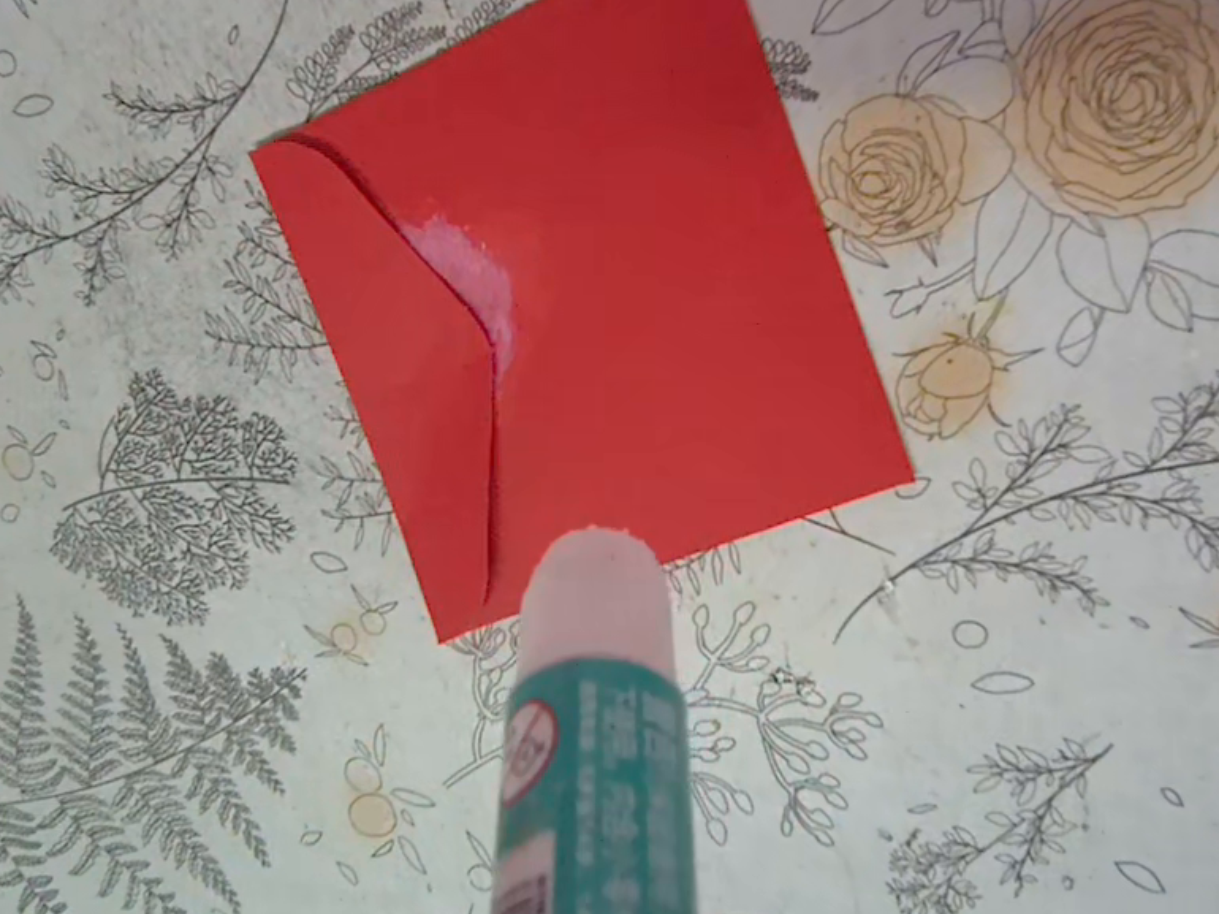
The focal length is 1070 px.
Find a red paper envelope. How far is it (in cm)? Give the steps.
Position in the image: (558, 233)
Edge pixels: (340, 364), (812, 196)
Span in pixels = √((812 - 340)² + (364 - 196)²) = 501 px
Actual span ≈ 10.2 cm
Depth = focal length · actual span / span in pixels = 1070 · 10.2 / 501 = 21.8 cm
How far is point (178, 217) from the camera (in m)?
0.233
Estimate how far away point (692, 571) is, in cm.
21.3
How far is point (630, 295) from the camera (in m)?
0.207
